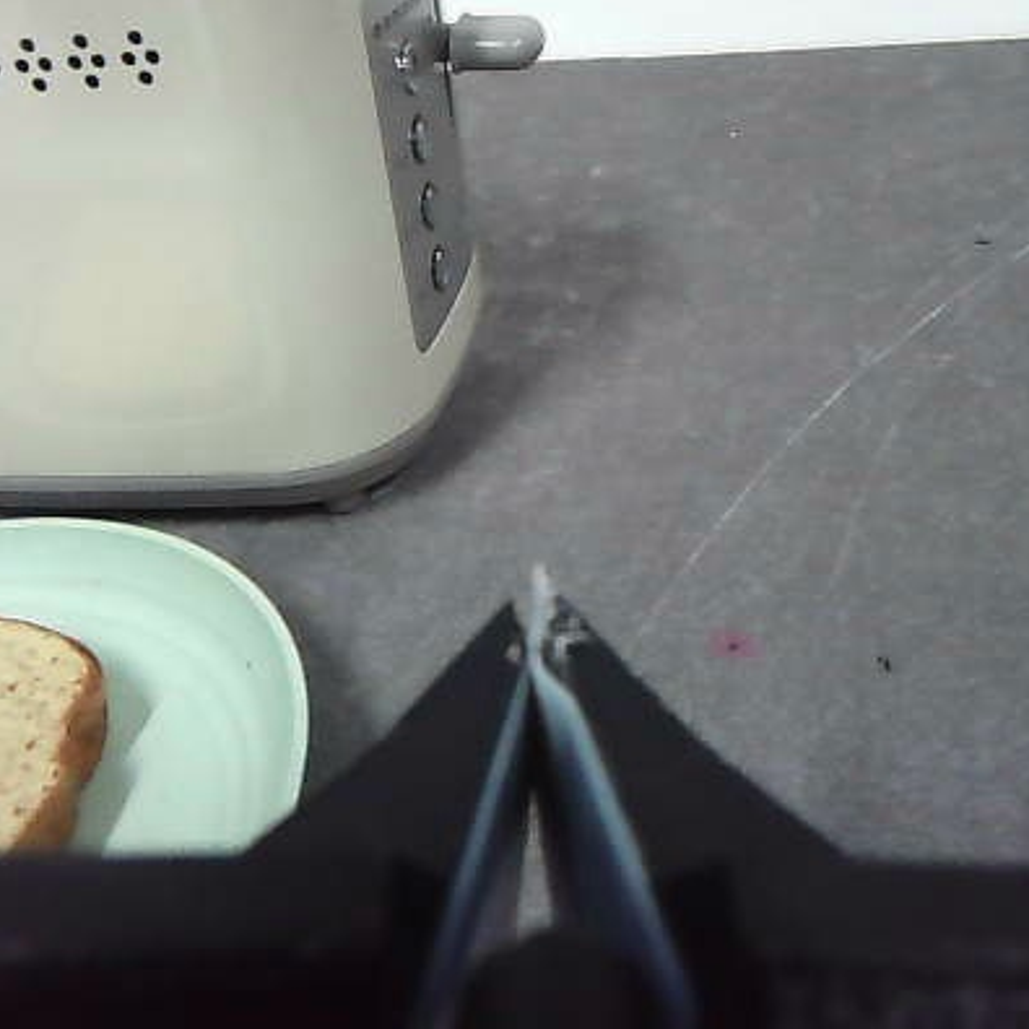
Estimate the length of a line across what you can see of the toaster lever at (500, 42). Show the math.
Actual size ≈ 3.1 cm
Edges: (448, 42), (544, 42)
Size in the image = 544 − 448 = 96 px
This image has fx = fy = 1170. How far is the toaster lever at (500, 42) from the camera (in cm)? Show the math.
Depth = focal length × actual size ÷ size in the image = 1170 × 3.1 ÷ 96 = 37.8 cm
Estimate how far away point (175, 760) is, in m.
0.28
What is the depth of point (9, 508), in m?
0.38
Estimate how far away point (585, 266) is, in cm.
50.0
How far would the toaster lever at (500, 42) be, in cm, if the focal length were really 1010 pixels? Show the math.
Depth = focal length × actual size ÷ size in the image = 1010 × 3.1 ÷ 96 = 32.6 cm
